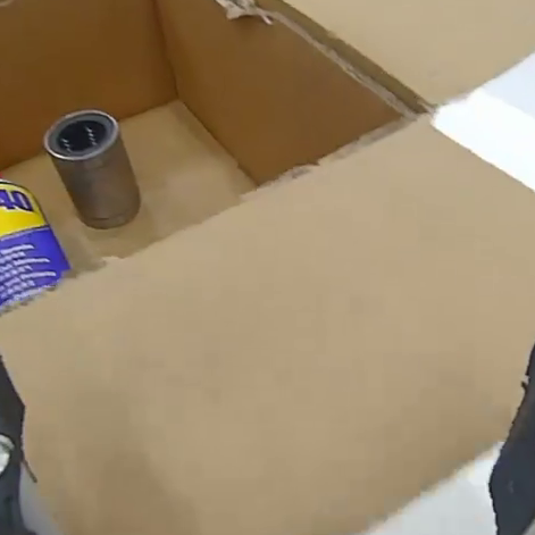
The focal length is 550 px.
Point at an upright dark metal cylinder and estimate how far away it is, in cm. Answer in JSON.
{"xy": [92, 166], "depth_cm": 36.9}
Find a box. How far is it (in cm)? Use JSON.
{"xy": [23, 44], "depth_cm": 40.5}
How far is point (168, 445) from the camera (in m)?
0.160
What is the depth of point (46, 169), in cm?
46.2
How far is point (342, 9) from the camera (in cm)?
27.1
